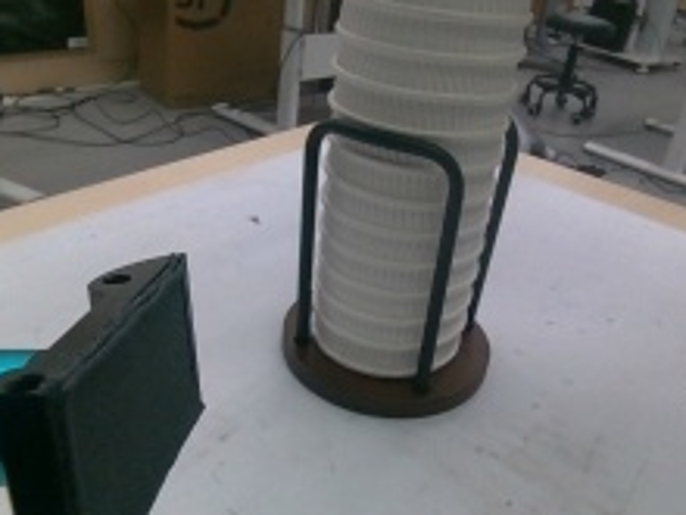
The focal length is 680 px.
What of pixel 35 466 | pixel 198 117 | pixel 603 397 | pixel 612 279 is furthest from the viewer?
pixel 198 117

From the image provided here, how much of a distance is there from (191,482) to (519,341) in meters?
0.20

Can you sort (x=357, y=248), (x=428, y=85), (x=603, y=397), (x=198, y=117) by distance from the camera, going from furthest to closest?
(x=198, y=117), (x=603, y=397), (x=357, y=248), (x=428, y=85)

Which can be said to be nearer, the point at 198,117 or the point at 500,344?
the point at 500,344

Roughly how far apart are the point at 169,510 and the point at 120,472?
20.4 centimetres

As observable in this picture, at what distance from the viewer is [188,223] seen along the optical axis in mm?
465

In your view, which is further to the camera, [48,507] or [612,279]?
[612,279]

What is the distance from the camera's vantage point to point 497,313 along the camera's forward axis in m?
0.40

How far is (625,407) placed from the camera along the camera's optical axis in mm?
337

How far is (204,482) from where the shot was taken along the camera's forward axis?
27.1 centimetres

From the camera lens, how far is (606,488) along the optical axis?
0.936ft

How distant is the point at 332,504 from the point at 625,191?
50.3cm

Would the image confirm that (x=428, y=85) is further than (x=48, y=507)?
Yes

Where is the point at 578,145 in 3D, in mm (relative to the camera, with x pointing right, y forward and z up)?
(1038, 2936, 493)

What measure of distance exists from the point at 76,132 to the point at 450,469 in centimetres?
233.7

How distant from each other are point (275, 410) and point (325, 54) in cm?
222.3

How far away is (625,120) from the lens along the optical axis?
133.70 inches

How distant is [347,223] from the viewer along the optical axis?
0.959 ft

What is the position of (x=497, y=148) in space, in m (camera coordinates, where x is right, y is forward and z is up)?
(0.065, 0.282, 0.046)

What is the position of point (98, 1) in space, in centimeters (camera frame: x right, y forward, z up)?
(-93.3, 270.0, 98.0)

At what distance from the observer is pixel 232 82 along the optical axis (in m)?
2.79

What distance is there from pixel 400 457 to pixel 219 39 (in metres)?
2.61

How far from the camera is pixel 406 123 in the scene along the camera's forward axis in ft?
0.87
